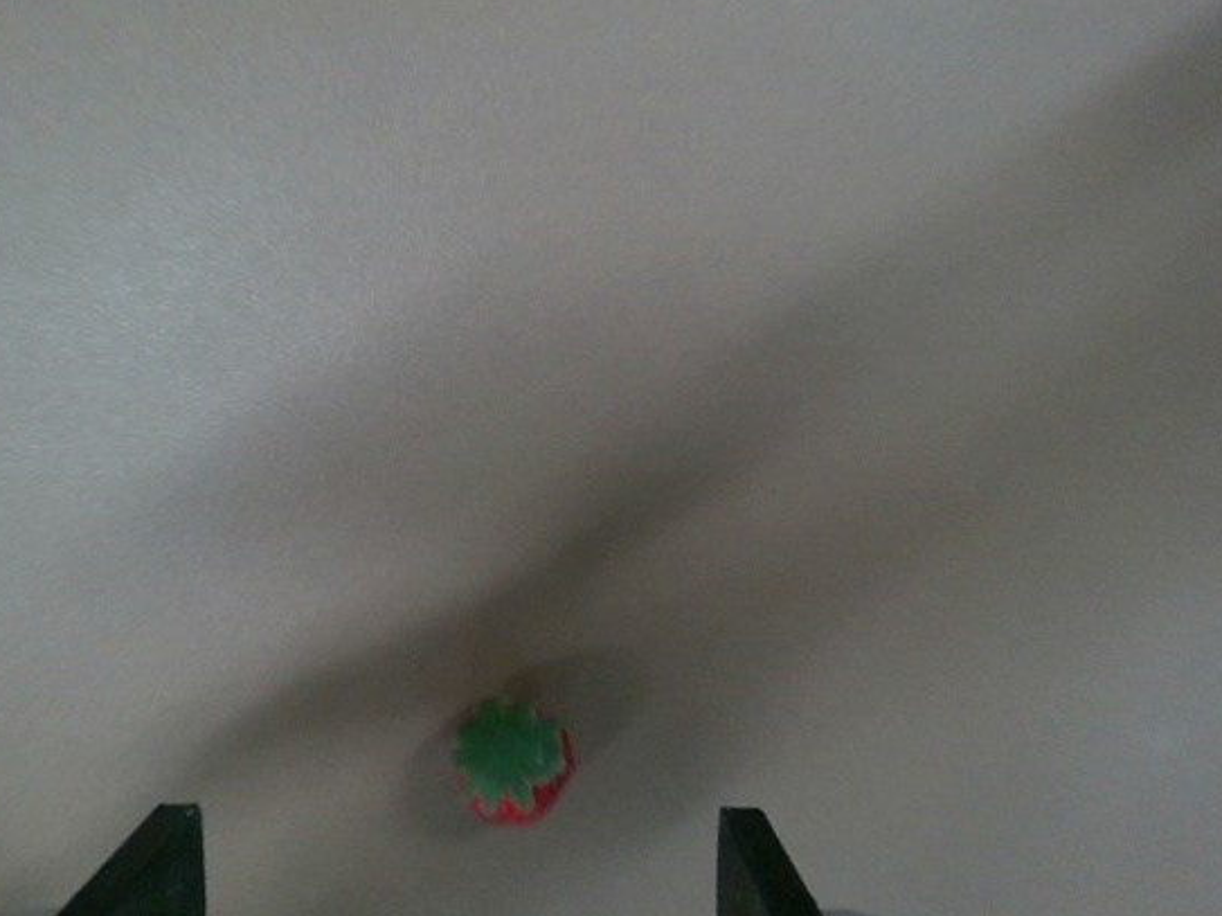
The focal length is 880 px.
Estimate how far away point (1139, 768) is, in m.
0.288
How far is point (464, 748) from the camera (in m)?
0.223
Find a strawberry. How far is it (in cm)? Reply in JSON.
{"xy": [514, 750], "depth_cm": 21.8}
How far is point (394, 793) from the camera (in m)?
0.235
